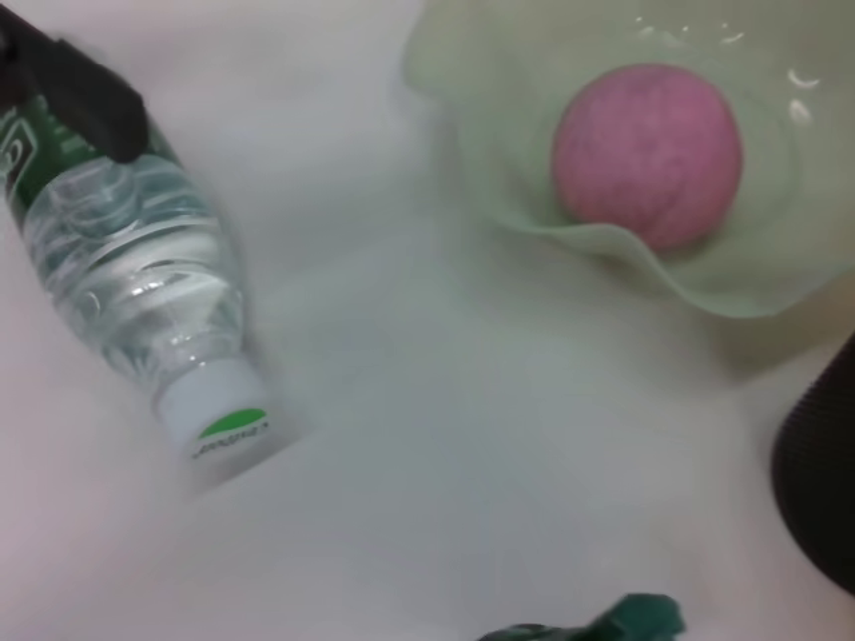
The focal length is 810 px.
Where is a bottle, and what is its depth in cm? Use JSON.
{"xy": [126, 243], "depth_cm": 25.0}
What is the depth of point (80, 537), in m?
0.253
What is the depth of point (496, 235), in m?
0.311
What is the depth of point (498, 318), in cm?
29.1
